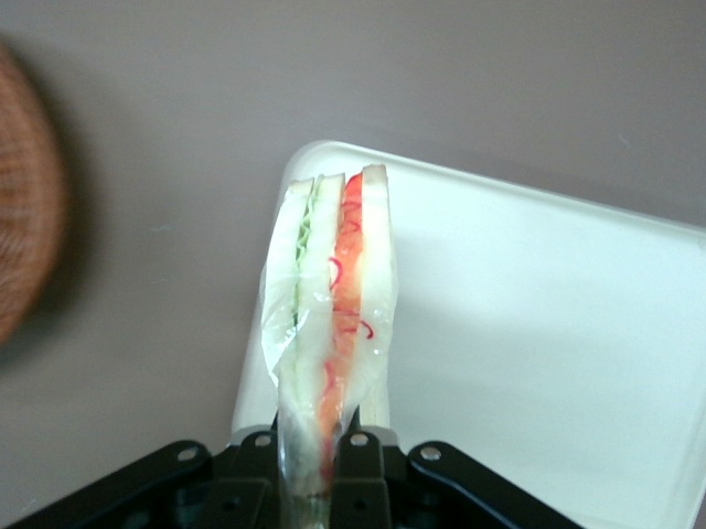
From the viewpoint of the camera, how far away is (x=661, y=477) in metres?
0.347

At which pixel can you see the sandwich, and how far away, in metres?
[329,298], 0.147 metres

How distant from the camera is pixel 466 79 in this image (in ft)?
1.061

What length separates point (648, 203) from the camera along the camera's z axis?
327mm

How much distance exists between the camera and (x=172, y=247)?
34.3cm

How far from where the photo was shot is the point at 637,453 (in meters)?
0.345

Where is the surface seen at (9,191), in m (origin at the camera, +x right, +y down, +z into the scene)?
(-0.251, -0.057, 0.308)

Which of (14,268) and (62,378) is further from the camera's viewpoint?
(62,378)

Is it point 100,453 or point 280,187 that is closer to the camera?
point 280,187

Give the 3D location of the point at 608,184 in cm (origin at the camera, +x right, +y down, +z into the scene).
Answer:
(19.4, -6.6, 32.7)

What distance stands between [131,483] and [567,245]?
325 millimetres

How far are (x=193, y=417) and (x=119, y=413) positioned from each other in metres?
0.063

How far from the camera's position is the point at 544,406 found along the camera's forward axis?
0.344 metres

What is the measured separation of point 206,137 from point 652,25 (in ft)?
1.129

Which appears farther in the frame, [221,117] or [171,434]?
[171,434]

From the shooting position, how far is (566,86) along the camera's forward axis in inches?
12.63

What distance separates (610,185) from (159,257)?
35.9 centimetres

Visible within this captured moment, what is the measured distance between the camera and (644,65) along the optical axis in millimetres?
317
